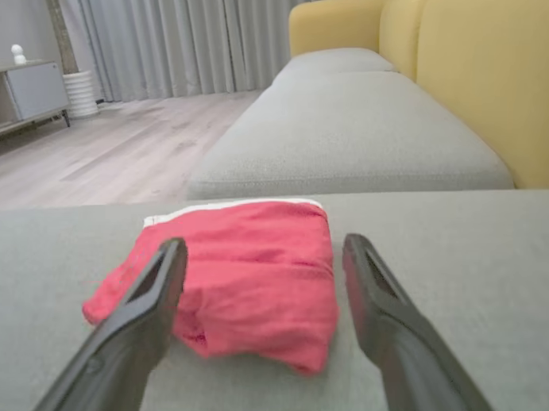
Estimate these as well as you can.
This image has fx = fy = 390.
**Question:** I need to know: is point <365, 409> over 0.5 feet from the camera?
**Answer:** Yes.

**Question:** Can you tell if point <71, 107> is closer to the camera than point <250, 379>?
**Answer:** No.

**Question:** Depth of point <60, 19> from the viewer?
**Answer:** 10.0 feet.

